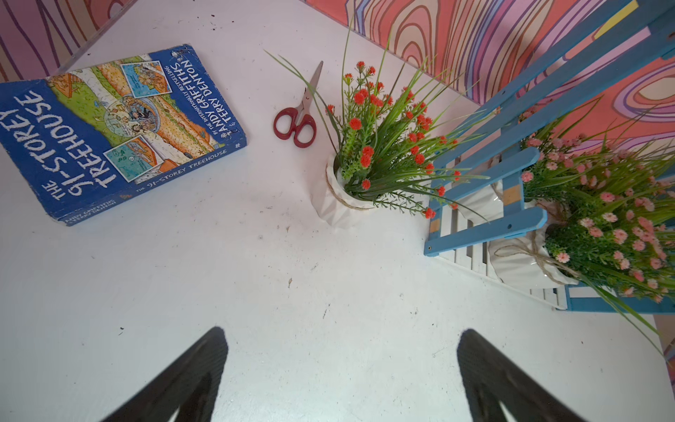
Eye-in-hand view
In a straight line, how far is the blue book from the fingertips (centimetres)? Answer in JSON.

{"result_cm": 31.8}

